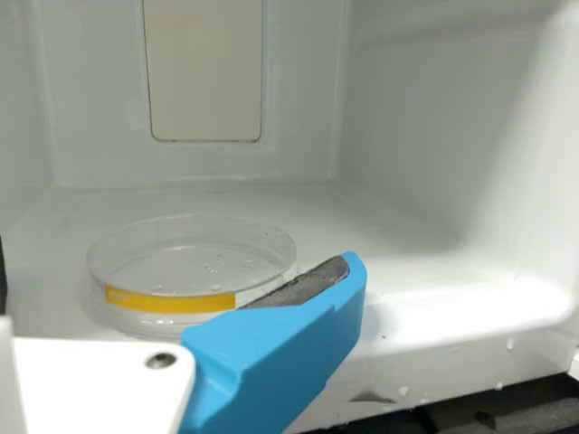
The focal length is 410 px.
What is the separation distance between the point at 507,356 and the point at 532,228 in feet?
0.217

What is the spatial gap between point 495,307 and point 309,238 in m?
0.114

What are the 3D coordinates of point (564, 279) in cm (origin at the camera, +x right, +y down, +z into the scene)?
(12.7, 2.9, 18.9)

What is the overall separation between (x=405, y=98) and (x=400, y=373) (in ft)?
0.695

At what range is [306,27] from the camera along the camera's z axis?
0.358 m

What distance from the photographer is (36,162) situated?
317 millimetres

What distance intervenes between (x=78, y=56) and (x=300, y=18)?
0.605ft

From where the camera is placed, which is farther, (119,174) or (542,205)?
(119,174)

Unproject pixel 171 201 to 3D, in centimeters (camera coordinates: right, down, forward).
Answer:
(-9.4, -1.2, 32.6)

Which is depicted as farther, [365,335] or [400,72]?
[400,72]

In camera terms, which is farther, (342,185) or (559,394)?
(342,185)

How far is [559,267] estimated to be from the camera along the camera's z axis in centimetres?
19.1

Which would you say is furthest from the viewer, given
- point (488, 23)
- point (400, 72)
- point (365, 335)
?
point (400, 72)

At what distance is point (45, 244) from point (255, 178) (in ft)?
0.640

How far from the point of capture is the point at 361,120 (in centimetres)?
36.9

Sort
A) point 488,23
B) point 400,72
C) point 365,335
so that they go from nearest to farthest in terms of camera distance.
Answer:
point 365,335
point 488,23
point 400,72

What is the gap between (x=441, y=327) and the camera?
0.173m

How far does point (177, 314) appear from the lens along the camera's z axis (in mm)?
153

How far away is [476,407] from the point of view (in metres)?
0.186

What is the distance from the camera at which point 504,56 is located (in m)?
0.218

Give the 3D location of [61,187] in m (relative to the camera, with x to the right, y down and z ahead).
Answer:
(-0.192, -0.024, 0.345)

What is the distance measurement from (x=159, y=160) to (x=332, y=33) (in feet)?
0.629

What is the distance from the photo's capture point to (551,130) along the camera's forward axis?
0.193 m
